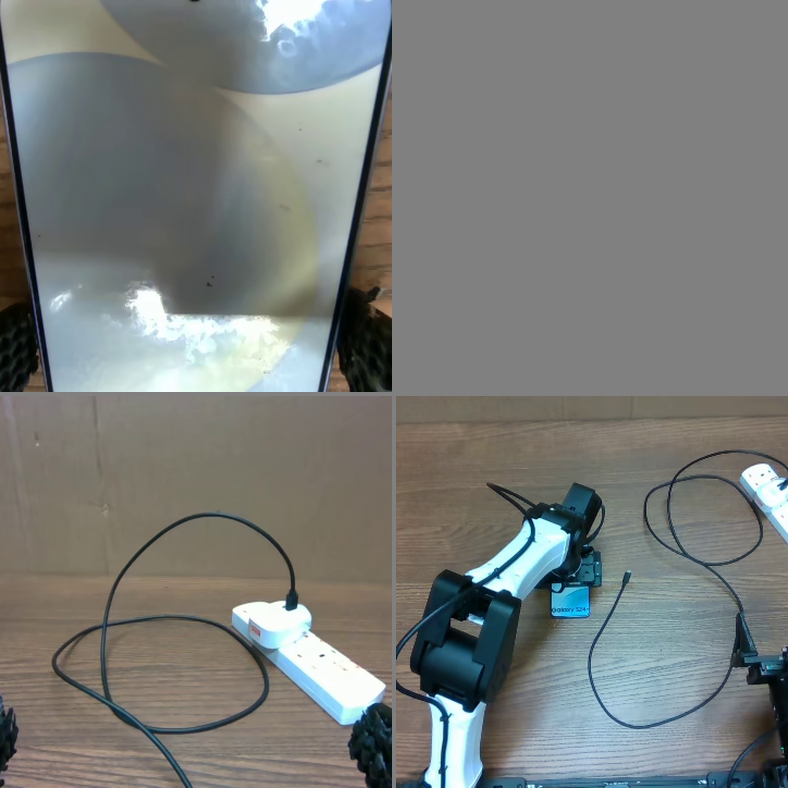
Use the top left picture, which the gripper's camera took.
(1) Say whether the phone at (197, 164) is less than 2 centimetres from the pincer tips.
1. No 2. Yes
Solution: 1.
